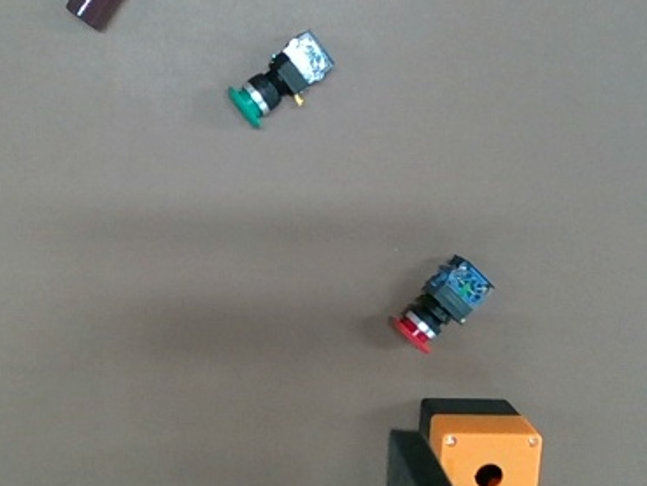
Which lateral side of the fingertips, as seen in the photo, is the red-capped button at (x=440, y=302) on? Right.
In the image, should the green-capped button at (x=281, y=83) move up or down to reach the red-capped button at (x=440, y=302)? Down.
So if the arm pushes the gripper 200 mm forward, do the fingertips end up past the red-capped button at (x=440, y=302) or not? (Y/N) N.
